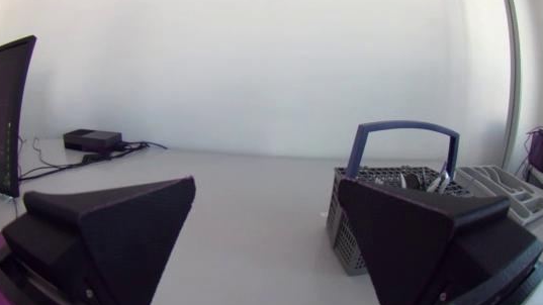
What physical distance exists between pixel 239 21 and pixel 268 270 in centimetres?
73.9

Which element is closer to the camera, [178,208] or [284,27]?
[178,208]

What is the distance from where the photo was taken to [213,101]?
77.0 centimetres

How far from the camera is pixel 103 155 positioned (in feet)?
2.017

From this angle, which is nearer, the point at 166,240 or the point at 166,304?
the point at 166,240

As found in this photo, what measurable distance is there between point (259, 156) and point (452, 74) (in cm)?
93.9

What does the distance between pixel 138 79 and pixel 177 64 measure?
178 mm

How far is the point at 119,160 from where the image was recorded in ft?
2.062

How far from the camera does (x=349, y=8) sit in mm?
683

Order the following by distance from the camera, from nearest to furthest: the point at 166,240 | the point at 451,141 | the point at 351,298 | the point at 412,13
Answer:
the point at 166,240
the point at 351,298
the point at 451,141
the point at 412,13

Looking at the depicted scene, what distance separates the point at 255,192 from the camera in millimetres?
543

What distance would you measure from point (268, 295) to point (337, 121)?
67.1 cm

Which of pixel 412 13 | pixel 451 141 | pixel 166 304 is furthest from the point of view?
pixel 412 13

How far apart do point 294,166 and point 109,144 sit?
64.4 centimetres

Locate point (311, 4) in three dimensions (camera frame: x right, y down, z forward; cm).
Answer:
(14.7, -51.7, 67.8)

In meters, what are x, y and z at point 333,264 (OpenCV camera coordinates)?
(0.094, 0.173, 0.314)

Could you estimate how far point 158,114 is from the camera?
0.776 metres

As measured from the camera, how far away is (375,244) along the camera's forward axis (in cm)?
7.5

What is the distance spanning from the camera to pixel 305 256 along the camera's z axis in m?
0.335

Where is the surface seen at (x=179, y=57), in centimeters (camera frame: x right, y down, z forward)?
(-33.0, -33.4, 71.9)

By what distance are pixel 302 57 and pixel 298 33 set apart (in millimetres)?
85

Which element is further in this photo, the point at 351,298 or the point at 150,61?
the point at 150,61

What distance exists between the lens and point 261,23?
2.281 feet
